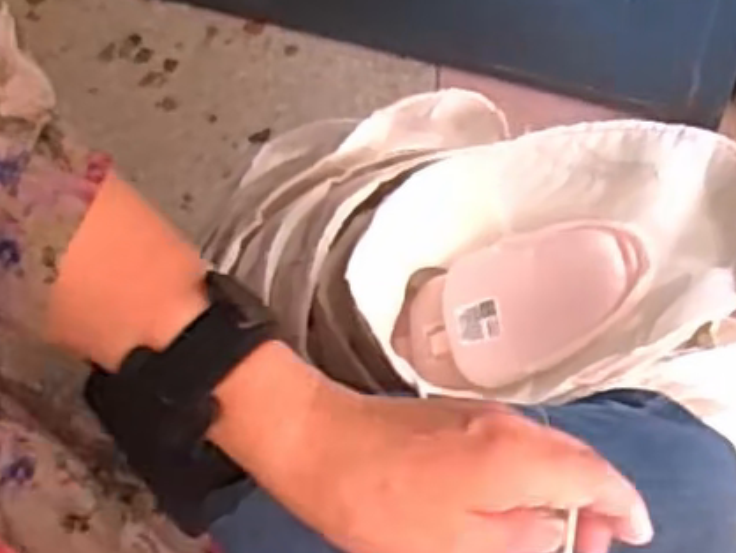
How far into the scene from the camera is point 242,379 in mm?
338

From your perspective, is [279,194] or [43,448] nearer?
[43,448]

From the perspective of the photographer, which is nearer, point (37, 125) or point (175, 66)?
point (37, 125)

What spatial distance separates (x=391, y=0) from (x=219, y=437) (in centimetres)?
69.8

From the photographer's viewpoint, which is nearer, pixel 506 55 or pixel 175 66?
pixel 506 55

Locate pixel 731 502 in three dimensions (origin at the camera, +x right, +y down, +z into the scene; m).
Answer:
(0.165, 0.103, 0.472)

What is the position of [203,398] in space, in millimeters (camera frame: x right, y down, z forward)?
(-53, 39, 341)

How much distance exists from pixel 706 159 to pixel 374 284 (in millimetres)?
208

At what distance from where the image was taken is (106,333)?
1.127 ft

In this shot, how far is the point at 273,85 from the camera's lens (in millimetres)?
1112

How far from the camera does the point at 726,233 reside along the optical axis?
539mm

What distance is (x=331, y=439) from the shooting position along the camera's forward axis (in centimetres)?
33.9

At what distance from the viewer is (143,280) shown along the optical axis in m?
0.340

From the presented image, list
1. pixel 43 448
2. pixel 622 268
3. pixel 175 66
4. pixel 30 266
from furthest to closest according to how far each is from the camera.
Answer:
1. pixel 175 66
2. pixel 622 268
3. pixel 43 448
4. pixel 30 266

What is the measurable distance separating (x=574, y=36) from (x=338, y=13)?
228 millimetres

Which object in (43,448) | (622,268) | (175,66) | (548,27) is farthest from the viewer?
(175,66)

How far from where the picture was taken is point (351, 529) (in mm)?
340

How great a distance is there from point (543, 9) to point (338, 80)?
0.827ft

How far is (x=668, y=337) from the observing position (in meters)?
0.499

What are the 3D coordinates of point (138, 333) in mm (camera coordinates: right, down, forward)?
(-73, 18, 340)

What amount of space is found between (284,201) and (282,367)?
0.292 m

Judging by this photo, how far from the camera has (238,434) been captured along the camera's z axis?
0.340 metres
